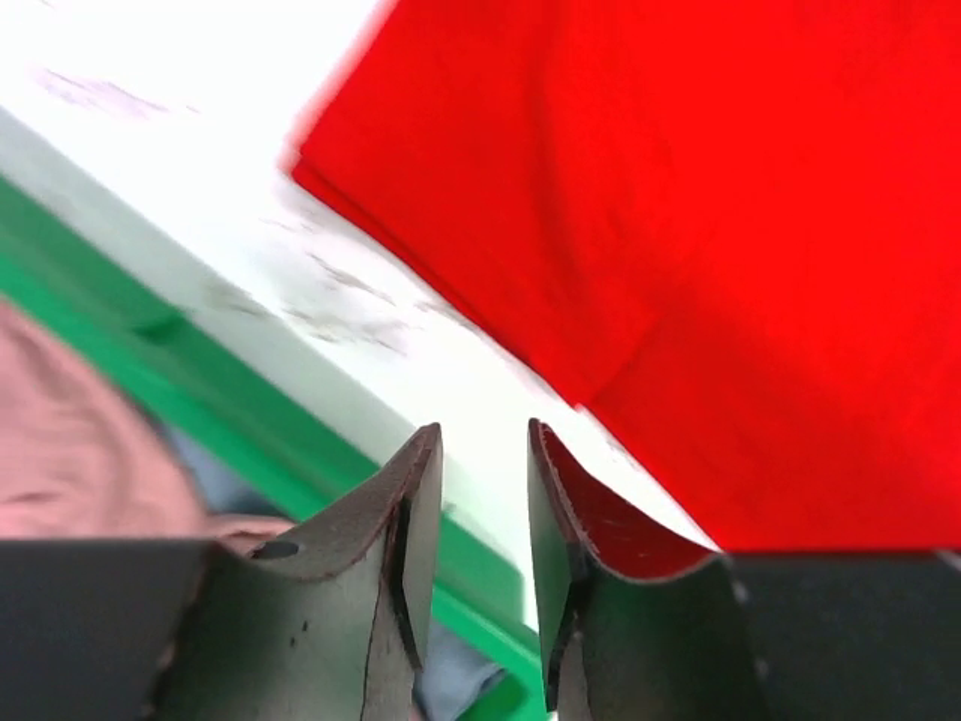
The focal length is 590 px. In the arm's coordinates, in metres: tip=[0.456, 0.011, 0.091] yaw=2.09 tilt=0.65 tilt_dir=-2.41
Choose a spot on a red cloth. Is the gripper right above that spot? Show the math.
Red cloth: pixel (688, 202)
Spot straight below the gripper: (517, 362)
Gap right in the image ≈ 0.058 m
Gap up in the image ≈ 0.059 m
Image right, in the arm's axes = (cos(yaw), sin(yaw)) = (cos(2.09), sin(2.09)) = (-0.496, 0.868)
Image up, in the arm's axes = (-sin(yaw), cos(yaw)) = (-0.868, -0.496)
Move = gap right * image right + gap up * image up = 0.058 * (-0.496, 0.868) + 0.059 * (-0.868, -0.496) = (-0.080, 0.021) m
Target = tip + move = (0.456, 0.011) + (-0.080, 0.021) = (0.376, 0.032) m
Length of the move = sqrt((-0.080)^2 + 0.021^2) = 0.083 m
Lined up (within 0.02 m)? 0.083 >= 0.02, so no
